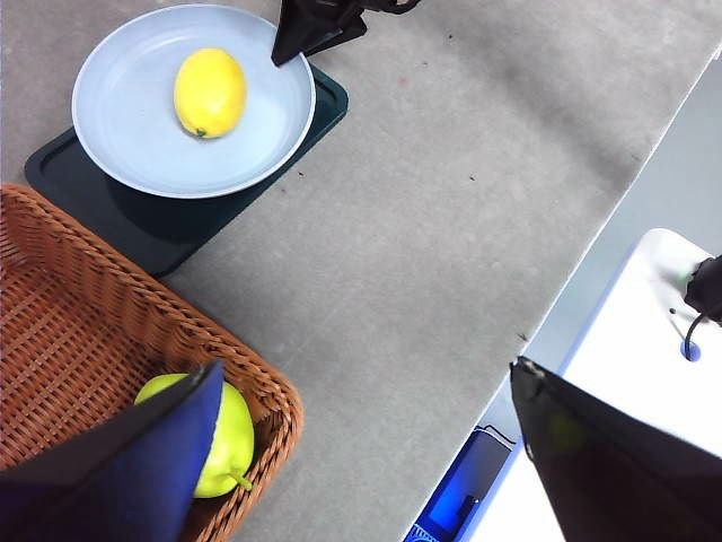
For the plate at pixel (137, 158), what's the left/right correction for the gripper, in centimeters? -> left by 20.3 cm
For the green apple, what's the left/right correction for the gripper, in centimeters? -> left by 8.0 cm
For the wicker basket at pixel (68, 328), what's the left/right correction for the gripper, in centimeters? -> left by 22.6 cm
For the lemon, what's the left/right correction for the gripper, in centimeters? -> left by 13.3 cm
In the tool frame, what's the up/down move from the current aim to the plate, in centimeters? -> up by 0.7 cm
how far forward along the gripper's axis is the lemon relative to the finger tips
(Unit: centimeters) -> 35.1 cm
